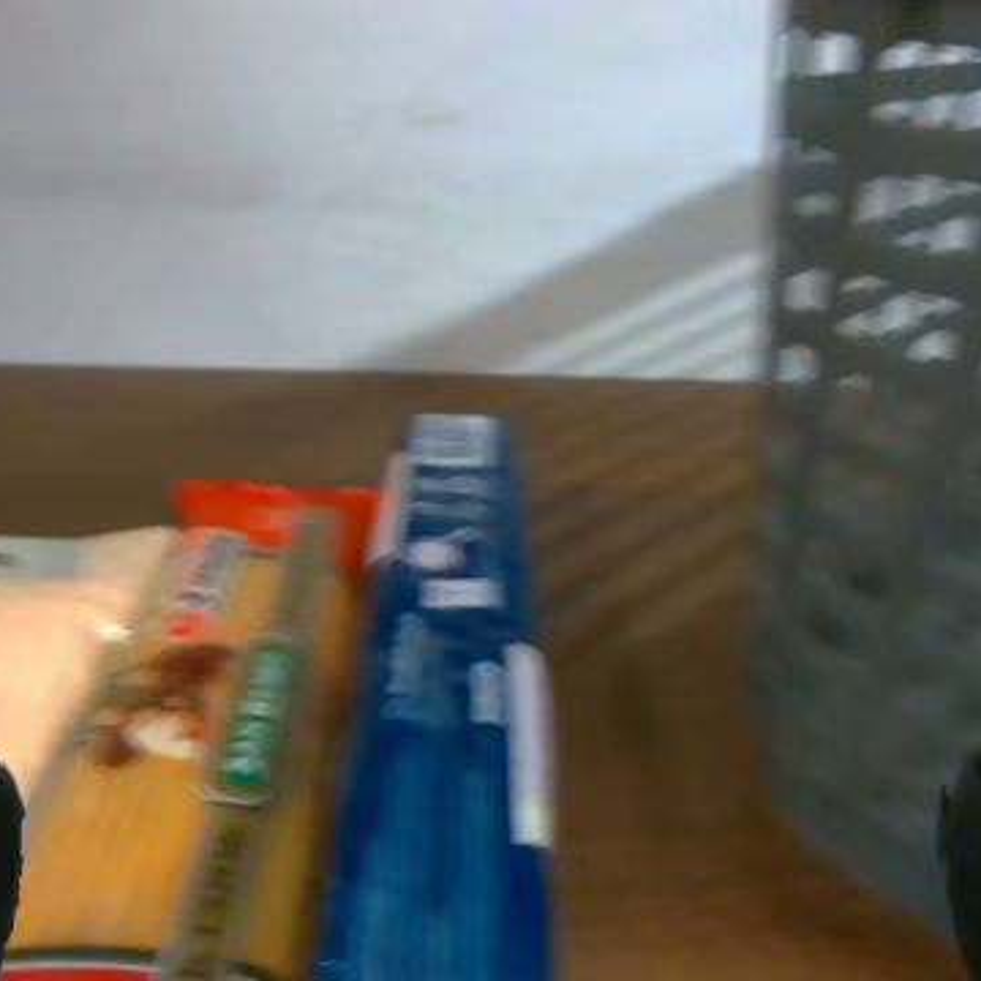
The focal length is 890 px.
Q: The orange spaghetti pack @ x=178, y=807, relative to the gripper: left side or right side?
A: left
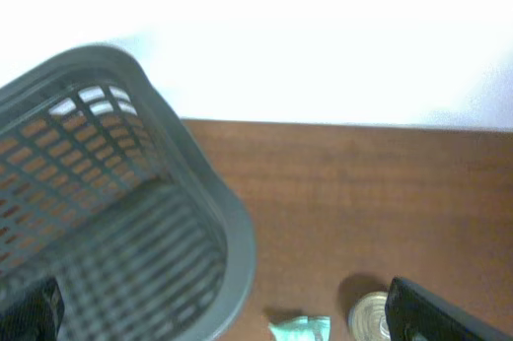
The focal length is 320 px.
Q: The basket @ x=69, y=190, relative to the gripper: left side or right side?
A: left
